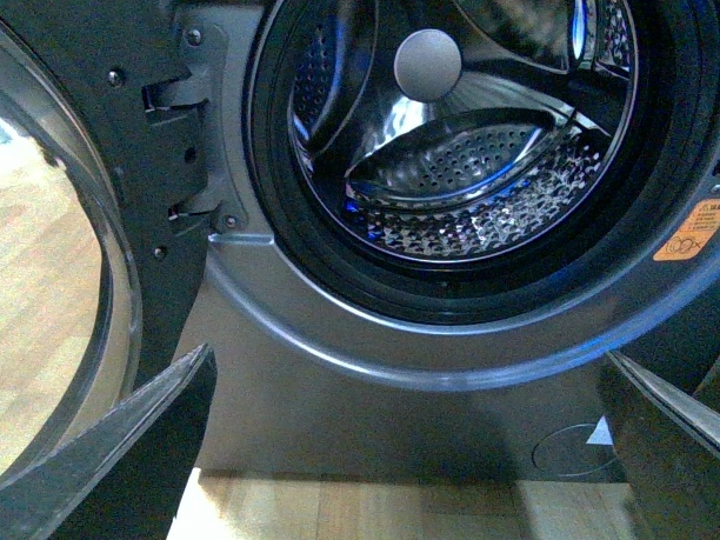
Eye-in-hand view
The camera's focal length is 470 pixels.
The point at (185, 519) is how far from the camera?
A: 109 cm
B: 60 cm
B: 60 cm
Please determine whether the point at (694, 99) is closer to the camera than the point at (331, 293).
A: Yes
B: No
A: Yes
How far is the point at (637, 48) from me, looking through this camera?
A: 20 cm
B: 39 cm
B: 39 cm
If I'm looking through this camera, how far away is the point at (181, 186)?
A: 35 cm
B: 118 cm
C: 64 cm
A: 35 cm
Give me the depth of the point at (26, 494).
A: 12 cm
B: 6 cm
B: 6 cm
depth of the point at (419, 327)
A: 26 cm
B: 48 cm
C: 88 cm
B: 48 cm
